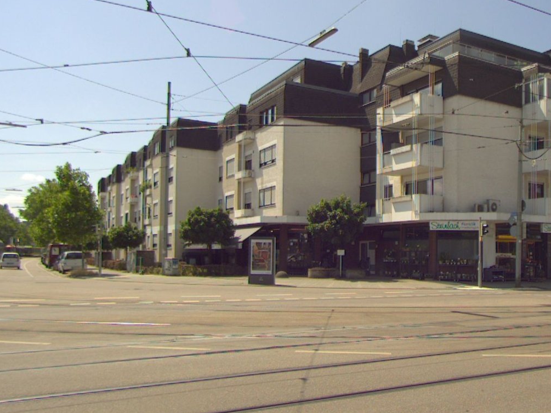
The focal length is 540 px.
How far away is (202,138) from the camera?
159 ft

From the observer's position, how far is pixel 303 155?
36.8 m

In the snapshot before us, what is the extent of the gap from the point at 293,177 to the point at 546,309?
78.1ft

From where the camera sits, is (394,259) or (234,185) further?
(234,185)

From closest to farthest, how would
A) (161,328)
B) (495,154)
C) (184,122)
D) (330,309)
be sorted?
1. (161,328)
2. (330,309)
3. (495,154)
4. (184,122)

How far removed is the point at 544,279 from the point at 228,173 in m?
24.8

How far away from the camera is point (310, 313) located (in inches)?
496

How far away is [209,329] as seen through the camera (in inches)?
406

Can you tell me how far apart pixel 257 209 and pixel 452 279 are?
15.8 metres

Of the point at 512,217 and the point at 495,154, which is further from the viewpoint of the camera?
the point at 495,154

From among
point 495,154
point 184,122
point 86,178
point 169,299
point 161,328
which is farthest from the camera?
point 184,122

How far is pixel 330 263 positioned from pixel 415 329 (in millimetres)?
22096

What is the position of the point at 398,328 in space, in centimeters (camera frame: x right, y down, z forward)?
(242, 231, 1034)

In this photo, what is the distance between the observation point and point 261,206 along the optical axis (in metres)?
38.5

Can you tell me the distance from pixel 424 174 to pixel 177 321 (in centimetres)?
2365

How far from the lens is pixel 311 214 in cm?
3215

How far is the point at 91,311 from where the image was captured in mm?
13224

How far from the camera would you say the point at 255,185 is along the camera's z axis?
39.7 meters

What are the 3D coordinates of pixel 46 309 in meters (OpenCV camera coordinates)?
(-5.54, 2.42, 13.75)

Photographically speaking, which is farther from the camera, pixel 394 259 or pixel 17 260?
pixel 17 260

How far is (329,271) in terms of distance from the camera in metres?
31.6

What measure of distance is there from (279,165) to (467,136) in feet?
40.2

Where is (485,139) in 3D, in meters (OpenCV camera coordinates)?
(12.19, -3.75, 30.40)
